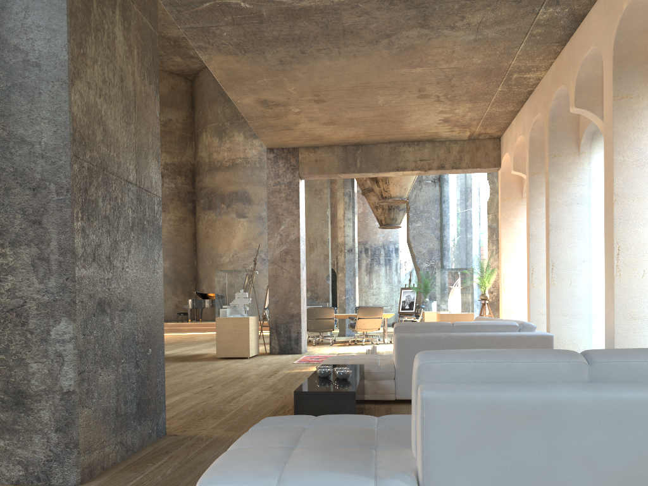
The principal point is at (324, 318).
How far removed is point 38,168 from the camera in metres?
2.74

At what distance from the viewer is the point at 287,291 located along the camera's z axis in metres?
10.4

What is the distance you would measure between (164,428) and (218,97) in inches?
913

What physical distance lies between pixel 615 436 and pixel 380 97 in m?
7.24

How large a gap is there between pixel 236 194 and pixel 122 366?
21803 millimetres

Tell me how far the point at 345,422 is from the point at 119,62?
2.47 meters

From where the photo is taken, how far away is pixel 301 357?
9.55 metres

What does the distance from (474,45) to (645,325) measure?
3654mm

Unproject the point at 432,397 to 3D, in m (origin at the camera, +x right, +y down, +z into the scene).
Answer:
(0.32, 0.23, 1.63)

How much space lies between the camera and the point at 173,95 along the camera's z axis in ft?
82.6

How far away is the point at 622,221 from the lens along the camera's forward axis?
203 inches

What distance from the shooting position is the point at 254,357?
992cm

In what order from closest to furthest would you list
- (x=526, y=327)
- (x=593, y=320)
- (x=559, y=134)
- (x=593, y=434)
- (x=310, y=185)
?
(x=593, y=434)
(x=526, y=327)
(x=559, y=134)
(x=310, y=185)
(x=593, y=320)

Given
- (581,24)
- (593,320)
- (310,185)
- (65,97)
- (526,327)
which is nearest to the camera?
(65,97)

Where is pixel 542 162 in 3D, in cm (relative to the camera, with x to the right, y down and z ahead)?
(317, -225, 807)

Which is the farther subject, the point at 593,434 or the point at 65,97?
the point at 65,97

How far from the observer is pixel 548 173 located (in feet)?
23.5

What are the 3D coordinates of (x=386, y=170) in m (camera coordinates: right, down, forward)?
(1.15, -2.70, 10.16)

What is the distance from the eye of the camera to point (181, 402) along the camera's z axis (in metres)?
5.17

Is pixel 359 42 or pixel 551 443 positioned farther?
pixel 359 42

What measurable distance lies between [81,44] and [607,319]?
4.89 meters

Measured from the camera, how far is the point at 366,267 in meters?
23.6

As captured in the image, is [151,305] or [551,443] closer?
[551,443]
